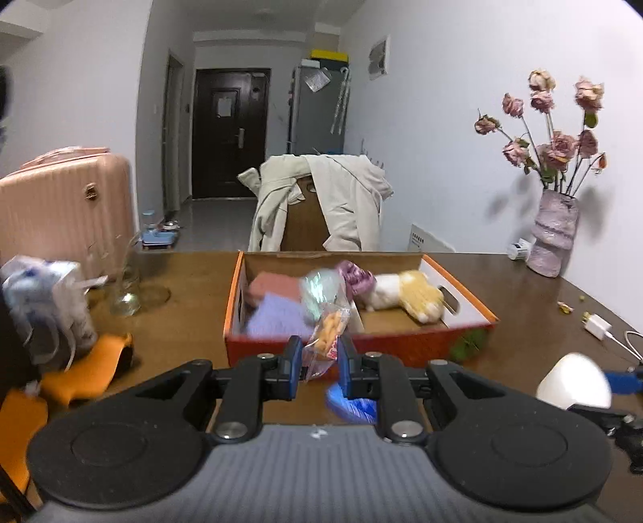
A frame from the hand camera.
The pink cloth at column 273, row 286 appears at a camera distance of 45.3 centimeters.
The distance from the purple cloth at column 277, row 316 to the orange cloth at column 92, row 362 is 25.1 centimeters.
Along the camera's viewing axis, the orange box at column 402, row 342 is 30.9 centimeters out.
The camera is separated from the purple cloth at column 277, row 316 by 37.0 centimeters.
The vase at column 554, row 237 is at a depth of 62.6 centimeters.
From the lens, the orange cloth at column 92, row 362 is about 27.7 centimeters away.
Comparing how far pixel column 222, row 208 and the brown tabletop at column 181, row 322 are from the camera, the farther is pixel column 222, row 208.
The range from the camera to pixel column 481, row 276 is 63.4 centimeters.
